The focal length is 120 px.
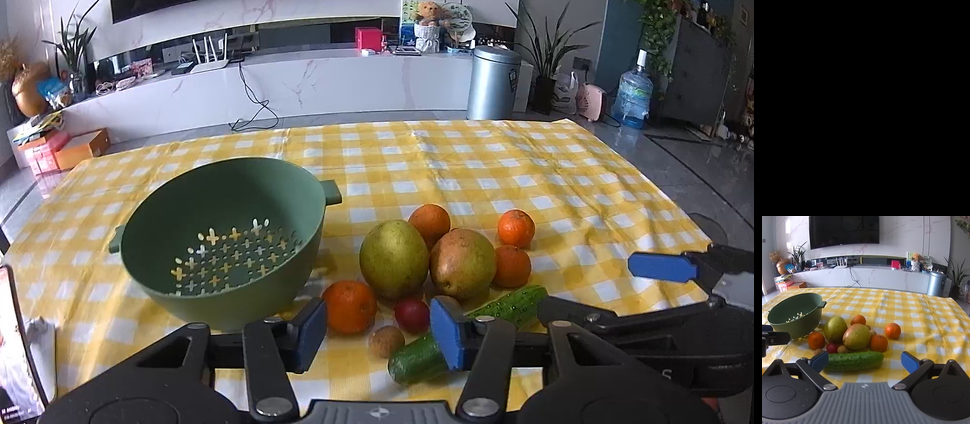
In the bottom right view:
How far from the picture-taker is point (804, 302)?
1.379 feet

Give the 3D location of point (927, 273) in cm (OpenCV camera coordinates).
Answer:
(95.0, -72.8, 158.0)

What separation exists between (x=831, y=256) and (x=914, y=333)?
6.766 feet

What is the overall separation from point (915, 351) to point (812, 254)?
2369 mm

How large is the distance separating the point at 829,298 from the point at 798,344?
0.297m

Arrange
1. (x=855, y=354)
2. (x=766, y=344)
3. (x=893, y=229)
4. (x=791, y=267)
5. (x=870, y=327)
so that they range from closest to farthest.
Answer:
(x=766, y=344) < (x=855, y=354) < (x=870, y=327) < (x=893, y=229) < (x=791, y=267)

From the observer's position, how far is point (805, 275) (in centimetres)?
187.8

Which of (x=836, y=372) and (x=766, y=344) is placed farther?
(x=836, y=372)

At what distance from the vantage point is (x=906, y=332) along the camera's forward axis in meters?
0.349

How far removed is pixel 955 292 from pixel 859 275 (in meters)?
1.612

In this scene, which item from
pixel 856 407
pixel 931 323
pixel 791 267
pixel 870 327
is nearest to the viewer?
pixel 856 407

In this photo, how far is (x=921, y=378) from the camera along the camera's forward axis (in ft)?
0.213

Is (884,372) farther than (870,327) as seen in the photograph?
No

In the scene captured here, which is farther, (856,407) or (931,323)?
(931,323)

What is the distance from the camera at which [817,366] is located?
9.8cm

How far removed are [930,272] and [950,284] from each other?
1.561 feet

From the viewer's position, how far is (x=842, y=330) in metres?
0.293

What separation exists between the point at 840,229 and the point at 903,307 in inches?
71.55

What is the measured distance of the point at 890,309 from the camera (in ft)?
1.510

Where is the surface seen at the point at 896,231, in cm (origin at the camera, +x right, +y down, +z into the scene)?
(47.0, -138.9, 145.1)

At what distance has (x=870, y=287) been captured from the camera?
5.996ft

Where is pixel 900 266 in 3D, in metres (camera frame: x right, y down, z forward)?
(0.527, -0.824, 1.671)

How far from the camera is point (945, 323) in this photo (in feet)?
1.264
